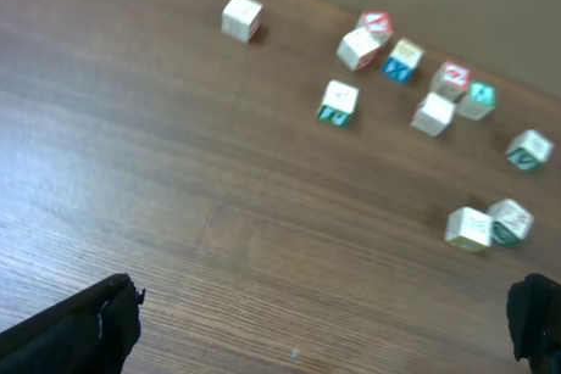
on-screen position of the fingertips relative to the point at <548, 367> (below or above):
above
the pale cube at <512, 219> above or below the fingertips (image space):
above
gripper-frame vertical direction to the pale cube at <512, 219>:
down
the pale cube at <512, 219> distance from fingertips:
33.7cm
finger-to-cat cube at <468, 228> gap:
30.2cm
